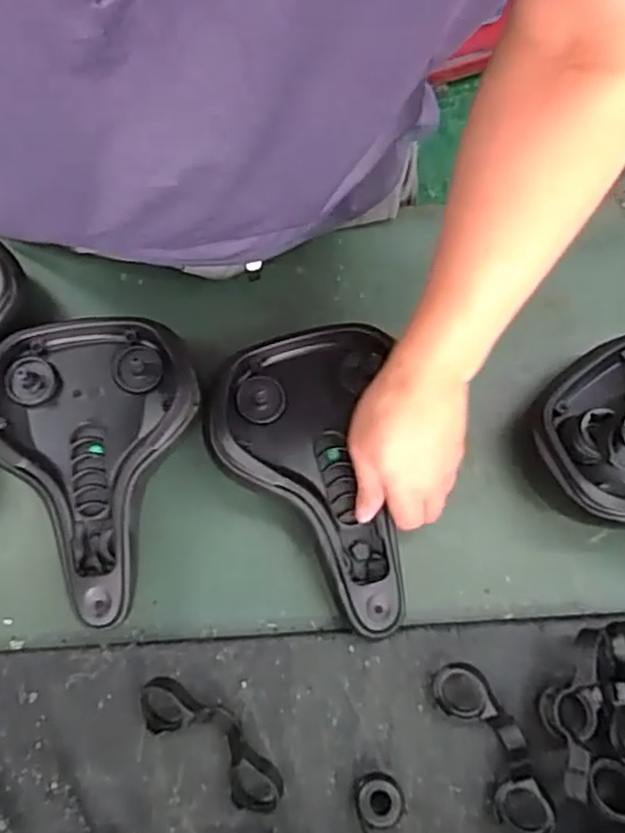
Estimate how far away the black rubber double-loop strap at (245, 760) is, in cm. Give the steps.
Opposite edges: (143, 684), (279, 801)
Actual size ~ 13.3 cm
Size in the image = sqrt((279 - 143)**2 + (801 - 684)**2) = 179 px
Focal length ~ 690 px
Distance from the camera = focal length * actual size / size in the image = 690 * 13.3 / 179 = 51.3 cm
